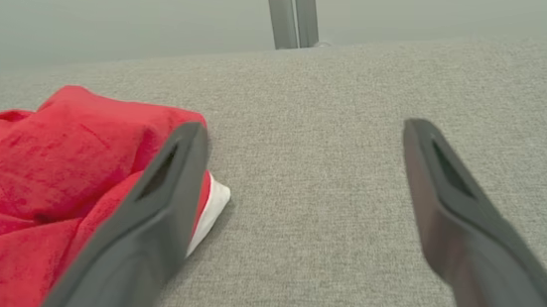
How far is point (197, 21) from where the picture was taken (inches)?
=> 30.6 in
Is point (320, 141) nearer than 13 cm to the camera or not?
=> nope
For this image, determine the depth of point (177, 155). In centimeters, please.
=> 9.7 cm
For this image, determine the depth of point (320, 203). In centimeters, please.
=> 28.0 cm
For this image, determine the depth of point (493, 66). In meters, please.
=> 0.394 m
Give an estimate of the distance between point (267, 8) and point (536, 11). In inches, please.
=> 16.1 in
